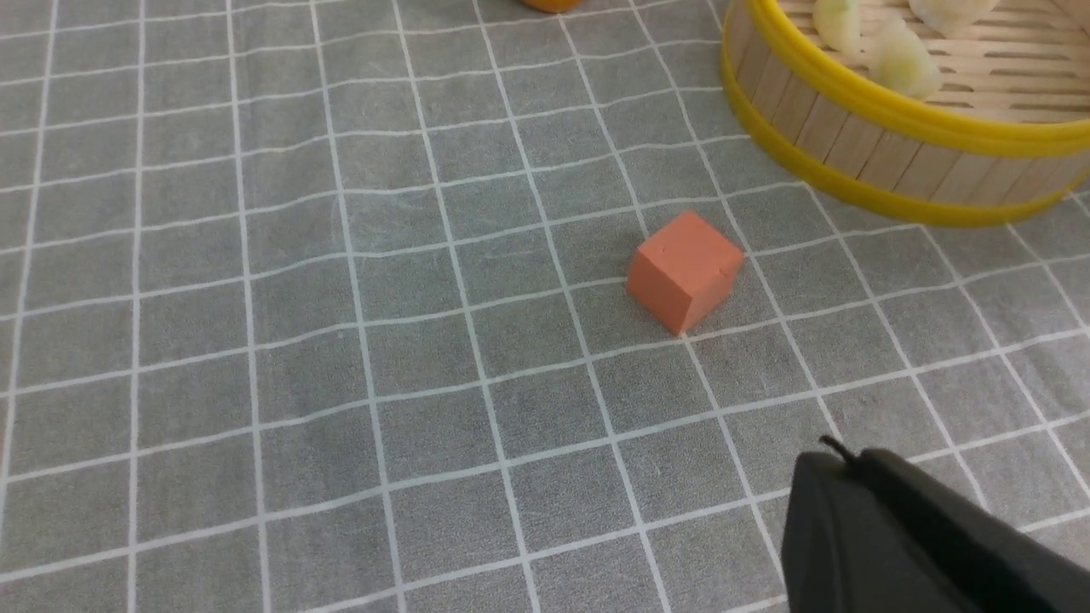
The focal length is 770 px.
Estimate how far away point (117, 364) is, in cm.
32.7
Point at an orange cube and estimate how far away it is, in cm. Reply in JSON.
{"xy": [684, 271], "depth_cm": 33.1}
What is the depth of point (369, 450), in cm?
31.2
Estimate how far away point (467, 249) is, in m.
0.371
